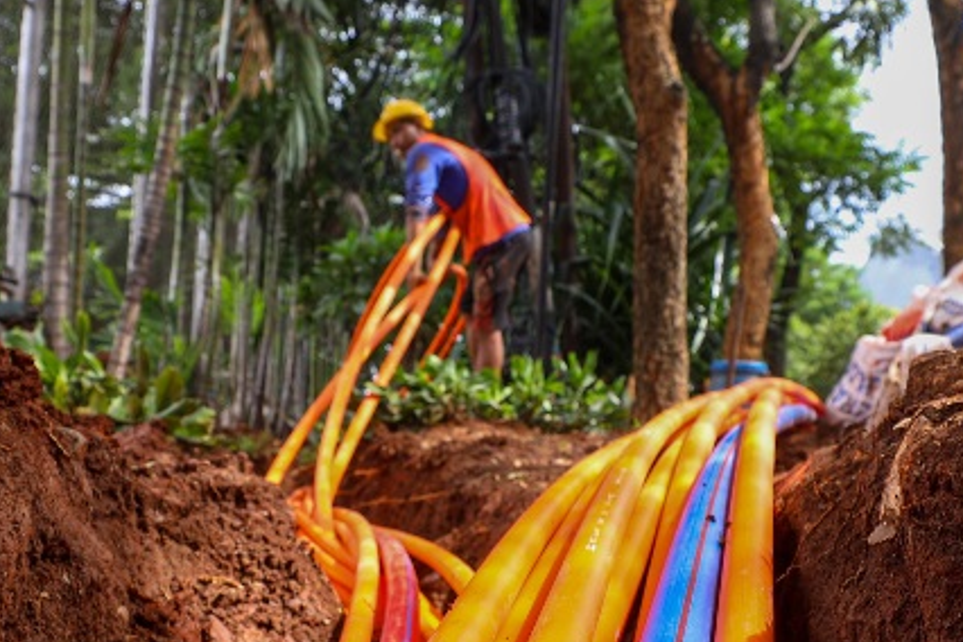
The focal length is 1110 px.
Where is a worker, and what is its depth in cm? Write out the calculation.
Position in the image: (466, 215)
Edge pixels: (408, 100), (505, 365)
Size in the image = √((505 − 408)² + (365 − 100)²) = 282 px
Actual size ≈ 109.4 cm
Depth = focal length × actual size ÷ size in the image = 1110 × 109.4 ÷ 282 = 430.6 cm
